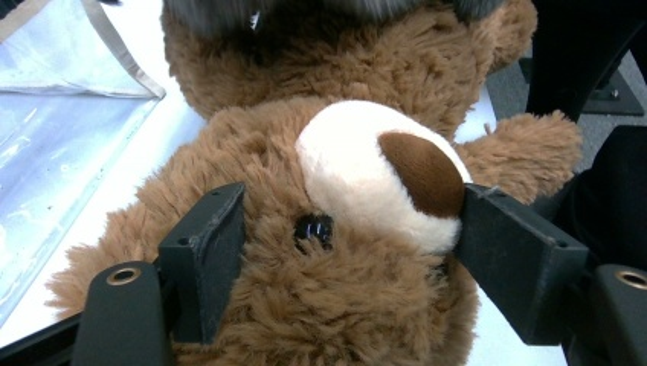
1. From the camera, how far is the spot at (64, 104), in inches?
11.5
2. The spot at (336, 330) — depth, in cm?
7.7
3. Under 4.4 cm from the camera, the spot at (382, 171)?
no
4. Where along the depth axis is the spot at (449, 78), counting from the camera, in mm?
152
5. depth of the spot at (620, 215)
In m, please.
0.245
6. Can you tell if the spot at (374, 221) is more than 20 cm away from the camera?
no
